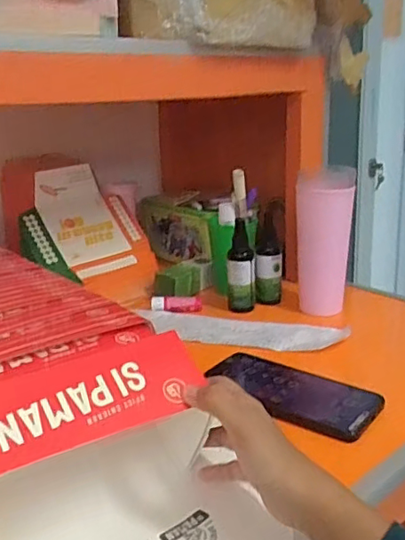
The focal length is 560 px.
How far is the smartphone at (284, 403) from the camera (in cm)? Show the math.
Opposite edges: (206, 371), (373, 421)
Actual size parallel to the image plane ≈ 17.0 cm
Size in pixels = √((373 − 206)² + (421 − 371)²) = 174 px
Depth = focal length × actual size ÷ size in pixels = 560 × 17.0 ÷ 174 = 54.7 cm
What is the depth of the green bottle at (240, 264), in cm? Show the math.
Opposite edges: (240, 216), (241, 313)
Actual size parallel to the image plane ≈ 13.0 cm
Size in pixels = √((241 − 240)² + (313 − 216)²) = 97 px
Depth = focal length × actual size ÷ size in pixels = 560 × 13.0 ÷ 97 = 75.1 cm
